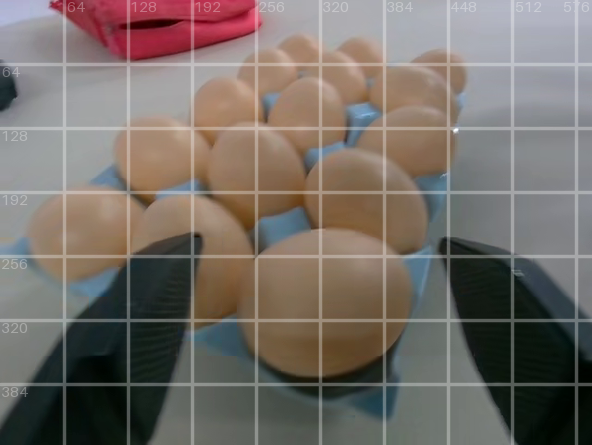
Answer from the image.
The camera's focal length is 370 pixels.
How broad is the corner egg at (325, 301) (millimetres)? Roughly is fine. 43 mm.
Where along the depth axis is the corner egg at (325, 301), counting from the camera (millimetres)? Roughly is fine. 83 mm.
